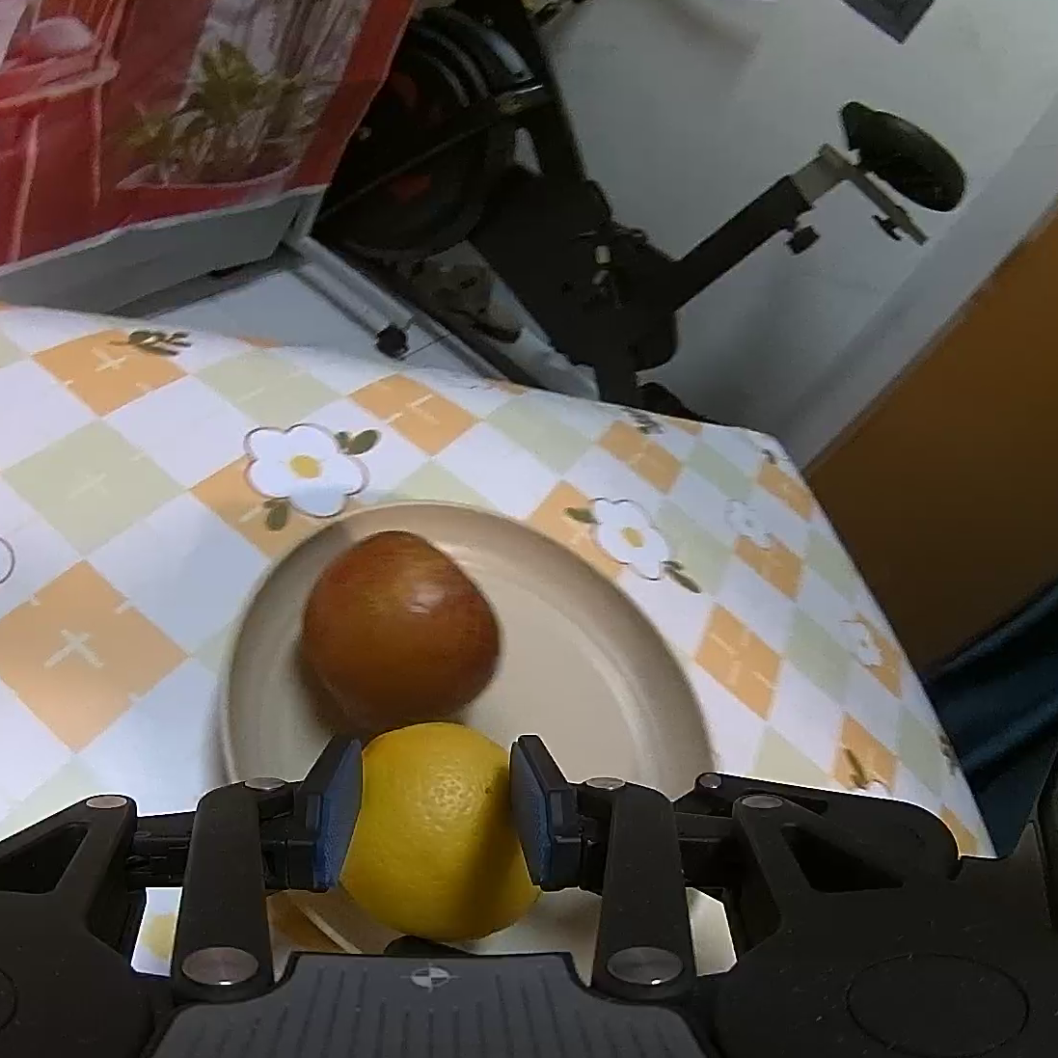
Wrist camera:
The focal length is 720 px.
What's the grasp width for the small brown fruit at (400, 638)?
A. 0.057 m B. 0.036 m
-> A. 0.057 m
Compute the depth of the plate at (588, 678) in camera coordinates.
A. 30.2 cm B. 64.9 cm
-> A. 30.2 cm
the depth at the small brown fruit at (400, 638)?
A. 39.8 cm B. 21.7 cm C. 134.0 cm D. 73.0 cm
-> B. 21.7 cm
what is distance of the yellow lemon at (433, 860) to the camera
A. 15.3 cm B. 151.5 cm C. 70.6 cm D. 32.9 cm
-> A. 15.3 cm
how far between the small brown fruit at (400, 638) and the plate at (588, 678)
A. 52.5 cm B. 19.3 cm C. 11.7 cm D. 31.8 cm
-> C. 11.7 cm
